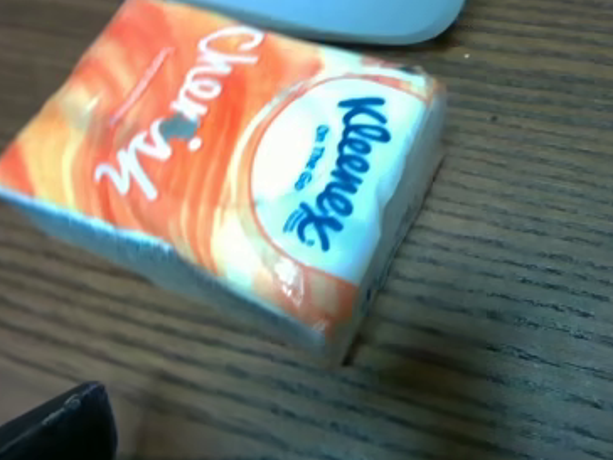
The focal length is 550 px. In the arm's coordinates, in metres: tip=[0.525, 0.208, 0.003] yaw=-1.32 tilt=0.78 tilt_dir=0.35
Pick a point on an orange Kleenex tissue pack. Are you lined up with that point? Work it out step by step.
Orange Kleenex tissue pack: pixel (228, 154)
Spot straight below the gripper: (378, 413)
Gap right in the image ≈ -0.024 m
Gap up in the image ≈ 0.042 m
Image right, in the arm's axes = (cos(yaw), sin(yaw)) = (cos(-1.32), sin(-1.32)) = (0.248, -0.969)
Image up, in the arm's axes = (-sin(yaw), cos(yaw)) = (0.969, 0.248)
Move = gap right * image right + gap up * image up = -0.024 * (0.248, -0.969) + 0.042 * (0.969, 0.248) = (0.035, 0.034) m
New position = tip + move = (0.525, 0.208) + (0.035, 0.034) = (0.560, 0.242) m
Length of the move = sqrt(0.035^2 + 0.034^2) = 0.049 m
Lined up (within 0.02 m)? 0.049 >= 0.02, so no
